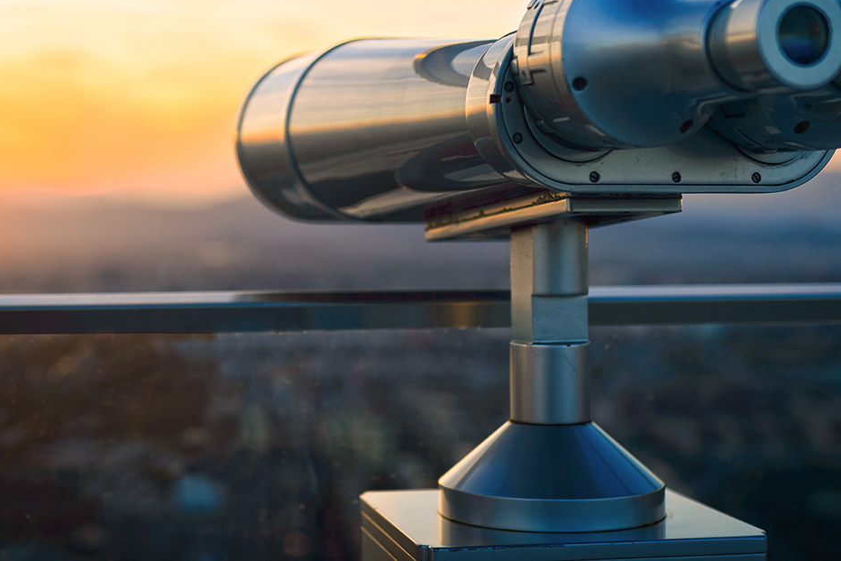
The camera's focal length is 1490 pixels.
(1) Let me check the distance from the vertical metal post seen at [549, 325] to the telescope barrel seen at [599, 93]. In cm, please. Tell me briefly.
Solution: Close to 26.3 centimetres.
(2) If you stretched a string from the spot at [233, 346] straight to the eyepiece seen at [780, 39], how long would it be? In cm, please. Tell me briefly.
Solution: Close to 75.5 centimetres.
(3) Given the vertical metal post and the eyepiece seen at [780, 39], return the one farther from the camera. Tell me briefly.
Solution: Probably the vertical metal post.
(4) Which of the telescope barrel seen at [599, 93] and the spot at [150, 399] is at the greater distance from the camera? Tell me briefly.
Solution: The spot at [150, 399] is farther.
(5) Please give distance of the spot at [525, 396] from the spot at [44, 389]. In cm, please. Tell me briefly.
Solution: Straight line: 54.8 centimetres.
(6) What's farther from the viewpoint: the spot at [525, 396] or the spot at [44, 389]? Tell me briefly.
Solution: That would be the spot at [44, 389].
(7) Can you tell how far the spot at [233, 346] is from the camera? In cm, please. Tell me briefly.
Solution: The spot at [233, 346] sits about 142.5 centimetres away.
